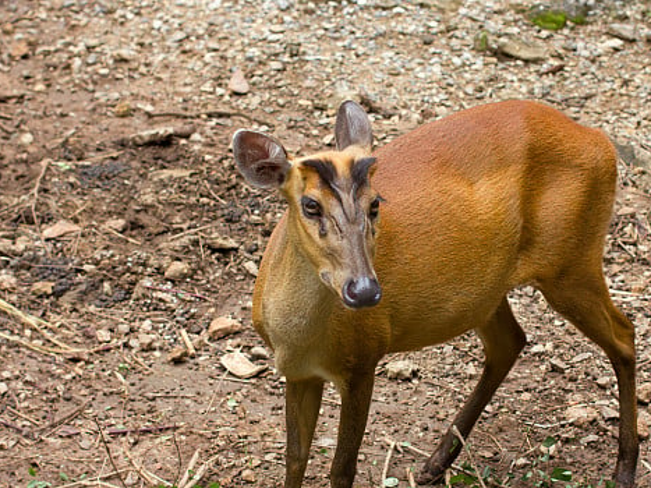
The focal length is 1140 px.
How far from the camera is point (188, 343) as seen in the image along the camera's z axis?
6630 millimetres

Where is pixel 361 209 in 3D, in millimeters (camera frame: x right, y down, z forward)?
(134, -126, 4204)

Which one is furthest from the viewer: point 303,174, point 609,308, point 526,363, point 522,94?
point 522,94

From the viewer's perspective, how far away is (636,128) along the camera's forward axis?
330 inches

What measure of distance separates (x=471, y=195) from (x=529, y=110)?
22.6 inches

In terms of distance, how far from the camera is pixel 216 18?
953 cm

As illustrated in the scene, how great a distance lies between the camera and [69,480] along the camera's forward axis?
5681 millimetres

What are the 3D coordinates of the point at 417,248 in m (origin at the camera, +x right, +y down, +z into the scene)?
(0.40, 0.02, 4.94)

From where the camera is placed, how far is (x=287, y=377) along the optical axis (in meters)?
4.90

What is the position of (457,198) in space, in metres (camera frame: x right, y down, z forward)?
(0.59, -0.20, 5.07)

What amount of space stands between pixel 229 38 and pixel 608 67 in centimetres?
306

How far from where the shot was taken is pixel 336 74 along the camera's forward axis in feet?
28.9

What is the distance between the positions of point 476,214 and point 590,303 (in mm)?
833

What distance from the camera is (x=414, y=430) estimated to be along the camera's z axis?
6.20 metres

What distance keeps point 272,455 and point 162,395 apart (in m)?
0.79

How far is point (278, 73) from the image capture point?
887cm

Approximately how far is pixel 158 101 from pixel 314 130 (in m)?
1.26

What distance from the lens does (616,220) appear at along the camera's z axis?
25.0ft

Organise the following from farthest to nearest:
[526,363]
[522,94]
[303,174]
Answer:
[522,94]
[526,363]
[303,174]

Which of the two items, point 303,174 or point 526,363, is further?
point 526,363

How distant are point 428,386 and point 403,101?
9.15ft

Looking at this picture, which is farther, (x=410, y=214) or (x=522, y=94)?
(x=522, y=94)

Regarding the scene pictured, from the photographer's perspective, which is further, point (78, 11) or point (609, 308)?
point (78, 11)
